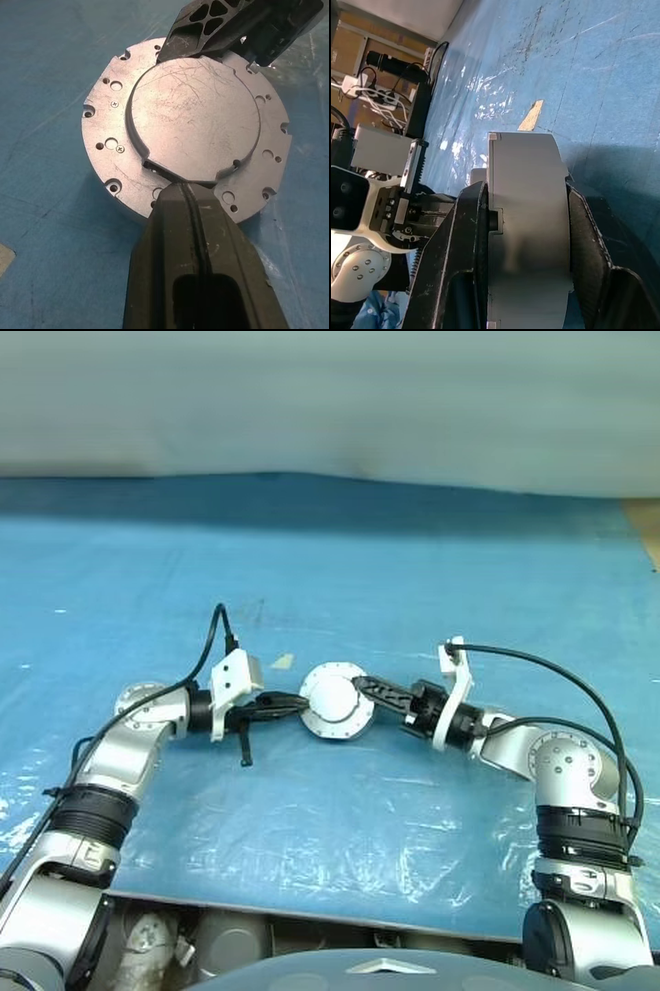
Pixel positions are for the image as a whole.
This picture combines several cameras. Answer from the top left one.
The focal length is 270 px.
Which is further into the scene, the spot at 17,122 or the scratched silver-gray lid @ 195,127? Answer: the spot at 17,122
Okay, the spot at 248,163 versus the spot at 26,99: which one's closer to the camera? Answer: the spot at 248,163
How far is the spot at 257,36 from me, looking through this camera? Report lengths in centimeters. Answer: 15.5cm
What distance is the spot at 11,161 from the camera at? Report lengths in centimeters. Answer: 16.6cm
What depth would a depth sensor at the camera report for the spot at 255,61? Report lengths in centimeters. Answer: 16.7cm
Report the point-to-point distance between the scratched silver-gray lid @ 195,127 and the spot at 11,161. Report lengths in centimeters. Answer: 12.3cm
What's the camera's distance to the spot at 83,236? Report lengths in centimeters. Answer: 12.9cm
